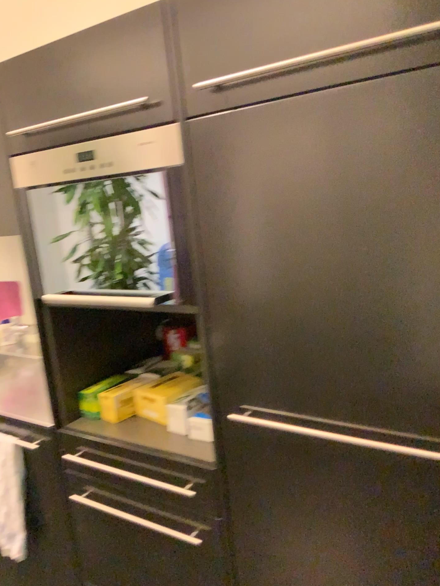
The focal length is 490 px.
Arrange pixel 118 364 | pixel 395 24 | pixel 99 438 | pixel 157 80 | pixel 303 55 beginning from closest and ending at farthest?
pixel 395 24 < pixel 303 55 < pixel 157 80 < pixel 99 438 < pixel 118 364

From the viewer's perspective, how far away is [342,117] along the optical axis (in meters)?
0.81

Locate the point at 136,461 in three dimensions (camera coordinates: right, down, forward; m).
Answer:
(-0.22, 0.45, 1.30)

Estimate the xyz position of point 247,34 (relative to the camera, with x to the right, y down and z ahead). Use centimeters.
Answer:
(5, -46, 86)

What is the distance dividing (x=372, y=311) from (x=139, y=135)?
0.61m

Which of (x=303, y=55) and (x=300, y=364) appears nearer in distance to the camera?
(x=303, y=55)

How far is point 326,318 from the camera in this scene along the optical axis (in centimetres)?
90

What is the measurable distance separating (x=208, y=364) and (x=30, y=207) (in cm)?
69

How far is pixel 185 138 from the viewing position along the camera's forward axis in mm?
979

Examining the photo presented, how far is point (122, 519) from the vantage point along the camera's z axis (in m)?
1.38

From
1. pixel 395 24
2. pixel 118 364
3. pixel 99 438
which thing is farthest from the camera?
pixel 118 364

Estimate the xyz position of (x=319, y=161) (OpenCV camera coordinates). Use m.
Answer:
(0.17, -0.23, 0.84)

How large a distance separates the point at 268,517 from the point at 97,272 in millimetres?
689

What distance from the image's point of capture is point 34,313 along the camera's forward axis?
2.25 m

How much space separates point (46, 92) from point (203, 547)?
1.18 meters

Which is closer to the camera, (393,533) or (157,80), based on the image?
(393,533)

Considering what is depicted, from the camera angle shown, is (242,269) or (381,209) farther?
(242,269)

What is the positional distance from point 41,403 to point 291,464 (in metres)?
0.99

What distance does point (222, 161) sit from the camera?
94cm

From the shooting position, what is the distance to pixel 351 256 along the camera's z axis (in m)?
0.84

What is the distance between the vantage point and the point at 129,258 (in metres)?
1.15

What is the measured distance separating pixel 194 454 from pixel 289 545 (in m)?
0.28

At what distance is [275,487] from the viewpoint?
1063 millimetres
